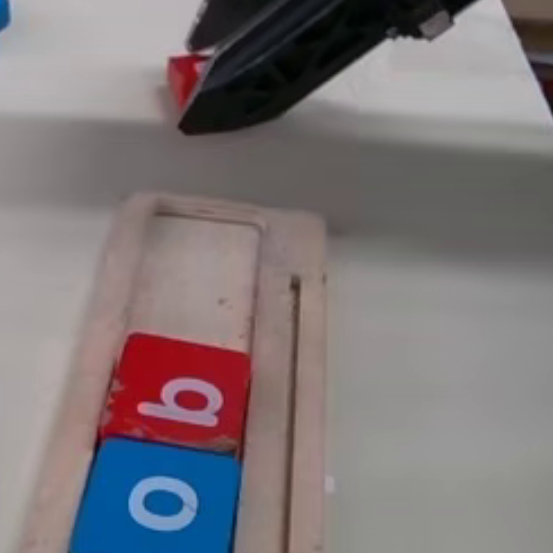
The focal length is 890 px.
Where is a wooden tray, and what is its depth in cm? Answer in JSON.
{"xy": [211, 271], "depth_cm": 24.6}
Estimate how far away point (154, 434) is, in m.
0.196
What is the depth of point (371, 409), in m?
0.221
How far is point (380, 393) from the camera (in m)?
0.225
